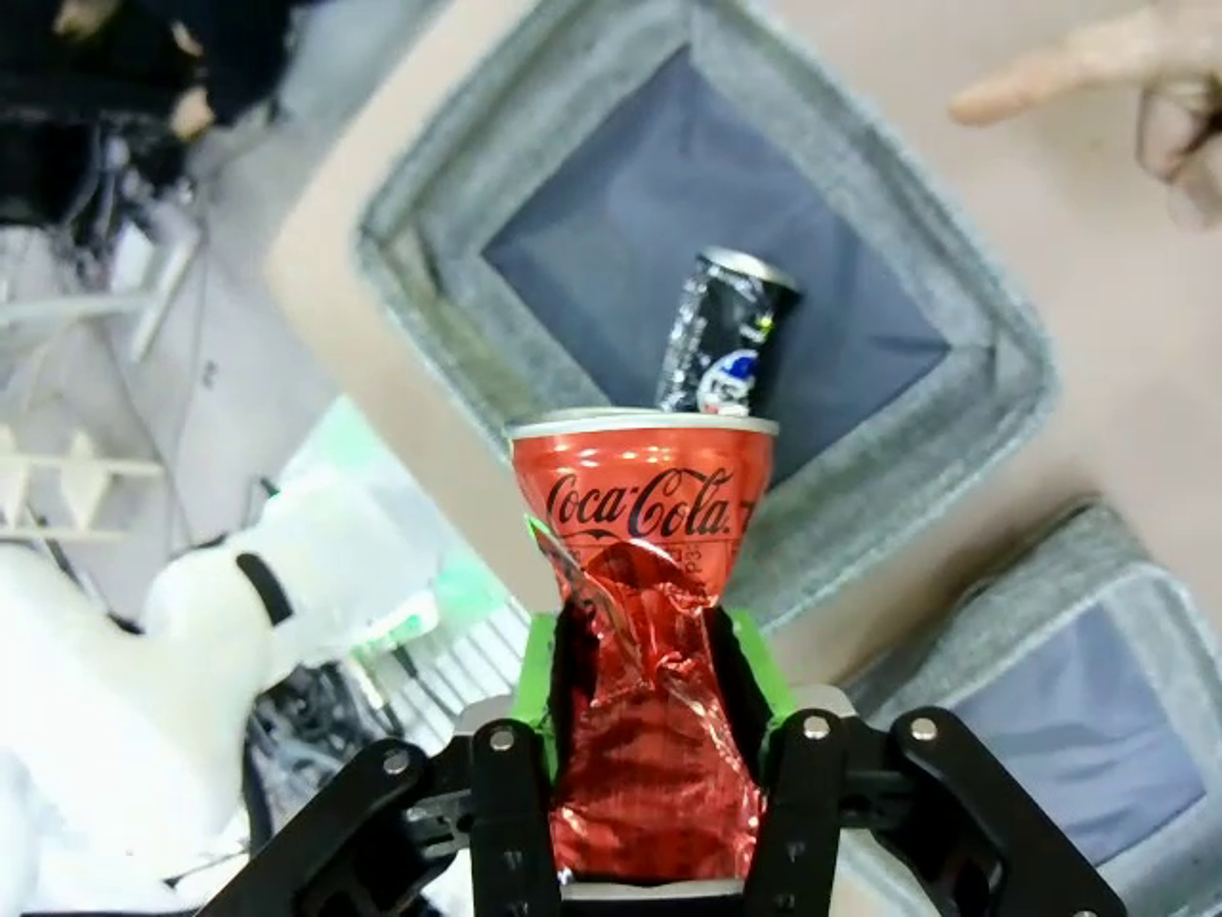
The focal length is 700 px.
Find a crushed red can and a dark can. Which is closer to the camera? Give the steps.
Crushed red can: at (646, 495), depth ≈ 13.3 cm
Dark can: at (736, 300), depth ≈ 30.0 cm
Depths: 13.3 < 30.0
Closer to the camera: crushed red can
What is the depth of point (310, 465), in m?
0.627
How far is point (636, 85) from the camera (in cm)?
33.1
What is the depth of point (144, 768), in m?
0.307
